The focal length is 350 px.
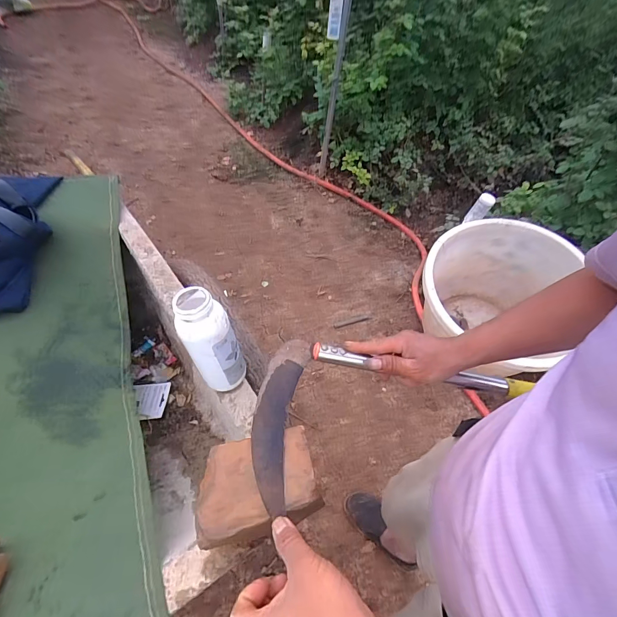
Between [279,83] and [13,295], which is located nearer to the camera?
[13,295]

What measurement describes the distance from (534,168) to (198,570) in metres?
2.85

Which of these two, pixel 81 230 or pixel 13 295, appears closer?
pixel 13 295

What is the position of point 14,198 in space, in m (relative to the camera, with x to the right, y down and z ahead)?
(-0.671, -0.251, 0.806)

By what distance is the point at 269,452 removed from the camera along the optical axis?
15.38 inches

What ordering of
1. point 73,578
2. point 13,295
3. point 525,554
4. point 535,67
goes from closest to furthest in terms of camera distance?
1. point 525,554
2. point 73,578
3. point 13,295
4. point 535,67

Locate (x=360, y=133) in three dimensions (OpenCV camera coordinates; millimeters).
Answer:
(291, -975, 1951)

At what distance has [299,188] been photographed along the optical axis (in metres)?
2.10

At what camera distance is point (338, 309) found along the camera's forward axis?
5.194ft

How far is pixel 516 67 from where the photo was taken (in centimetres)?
199.7

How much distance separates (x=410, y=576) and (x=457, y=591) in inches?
35.15

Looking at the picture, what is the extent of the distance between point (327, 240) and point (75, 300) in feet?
4.14

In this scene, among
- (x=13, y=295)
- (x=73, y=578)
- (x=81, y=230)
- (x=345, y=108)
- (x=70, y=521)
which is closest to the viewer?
(x=73, y=578)

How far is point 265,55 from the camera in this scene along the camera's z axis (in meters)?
2.42

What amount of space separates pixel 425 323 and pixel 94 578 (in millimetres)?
1153

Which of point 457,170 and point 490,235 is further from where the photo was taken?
point 457,170

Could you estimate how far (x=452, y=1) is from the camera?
1.52 metres

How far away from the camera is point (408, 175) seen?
2.10 m

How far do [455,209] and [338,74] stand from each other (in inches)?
45.86

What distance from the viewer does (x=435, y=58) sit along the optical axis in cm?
169.5

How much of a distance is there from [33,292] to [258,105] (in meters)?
2.27

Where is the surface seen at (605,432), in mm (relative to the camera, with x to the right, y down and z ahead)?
(190, 79, 224)

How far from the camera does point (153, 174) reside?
7.399 feet
